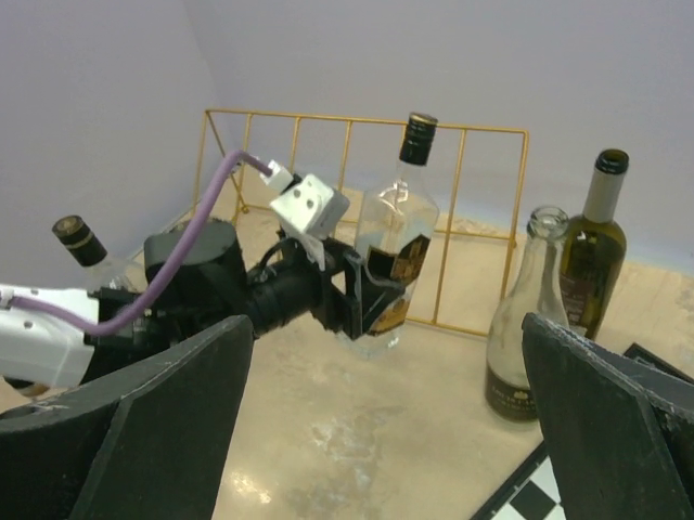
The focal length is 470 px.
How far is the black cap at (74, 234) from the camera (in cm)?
44.5
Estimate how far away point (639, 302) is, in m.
0.663
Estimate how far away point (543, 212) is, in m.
0.368
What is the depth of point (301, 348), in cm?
67.0
